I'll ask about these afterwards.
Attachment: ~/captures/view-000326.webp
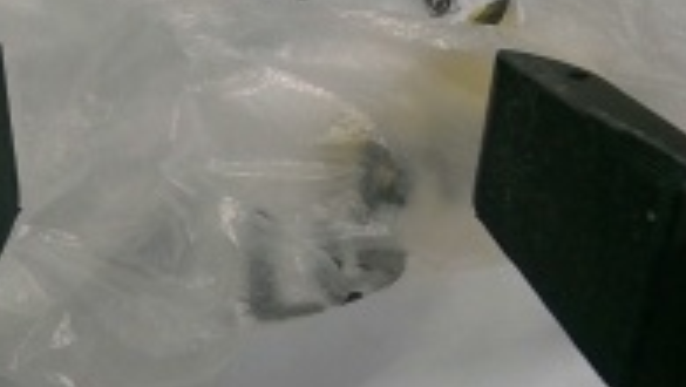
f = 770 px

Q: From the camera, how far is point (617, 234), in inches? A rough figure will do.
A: 3 in
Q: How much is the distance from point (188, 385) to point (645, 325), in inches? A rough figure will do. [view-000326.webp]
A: 5 in
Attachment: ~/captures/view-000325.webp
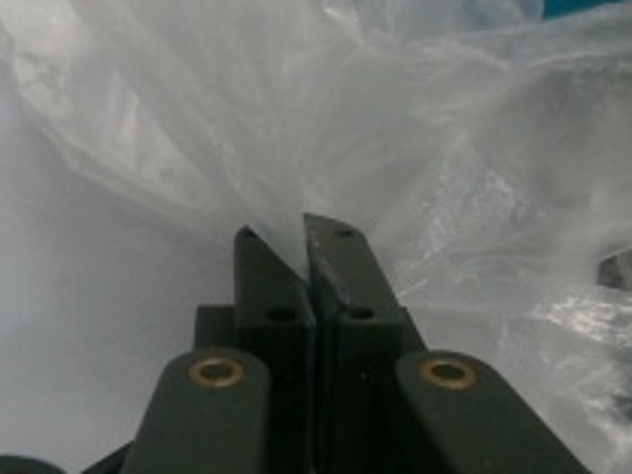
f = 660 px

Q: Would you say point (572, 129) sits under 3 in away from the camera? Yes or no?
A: No
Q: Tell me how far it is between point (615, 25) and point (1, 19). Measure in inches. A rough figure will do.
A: 5 in
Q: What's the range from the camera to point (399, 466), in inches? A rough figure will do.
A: 3 in
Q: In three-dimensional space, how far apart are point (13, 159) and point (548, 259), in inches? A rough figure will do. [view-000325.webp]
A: 4 in
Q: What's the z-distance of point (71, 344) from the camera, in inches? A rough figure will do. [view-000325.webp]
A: 4 in
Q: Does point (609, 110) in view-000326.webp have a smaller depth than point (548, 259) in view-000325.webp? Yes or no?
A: Yes
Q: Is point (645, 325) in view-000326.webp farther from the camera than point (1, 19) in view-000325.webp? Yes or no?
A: No
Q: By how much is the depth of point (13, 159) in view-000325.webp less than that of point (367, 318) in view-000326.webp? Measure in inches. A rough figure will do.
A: 4 in
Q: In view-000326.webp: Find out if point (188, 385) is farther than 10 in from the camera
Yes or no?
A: No
